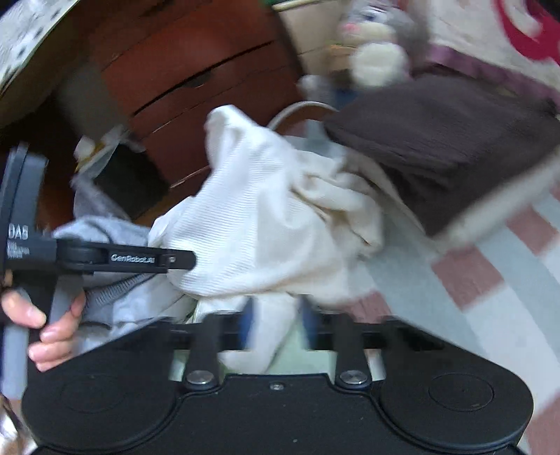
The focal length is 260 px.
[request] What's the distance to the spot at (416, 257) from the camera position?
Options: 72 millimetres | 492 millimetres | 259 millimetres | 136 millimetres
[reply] 259 millimetres
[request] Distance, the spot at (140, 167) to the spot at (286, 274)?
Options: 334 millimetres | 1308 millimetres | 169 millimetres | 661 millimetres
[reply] 661 millimetres
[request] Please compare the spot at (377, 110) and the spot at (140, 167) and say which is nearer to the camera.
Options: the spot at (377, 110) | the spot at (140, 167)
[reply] the spot at (377, 110)
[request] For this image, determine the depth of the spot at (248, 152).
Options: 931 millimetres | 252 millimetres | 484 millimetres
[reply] 252 millimetres
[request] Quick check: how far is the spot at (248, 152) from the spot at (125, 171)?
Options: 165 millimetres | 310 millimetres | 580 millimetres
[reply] 580 millimetres
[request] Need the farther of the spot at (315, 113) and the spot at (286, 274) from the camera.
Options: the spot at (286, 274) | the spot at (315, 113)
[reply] the spot at (315, 113)
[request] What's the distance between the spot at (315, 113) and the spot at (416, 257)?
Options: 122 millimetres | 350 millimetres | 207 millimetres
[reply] 350 millimetres
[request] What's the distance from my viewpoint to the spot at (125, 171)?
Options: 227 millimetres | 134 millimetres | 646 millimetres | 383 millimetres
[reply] 646 millimetres
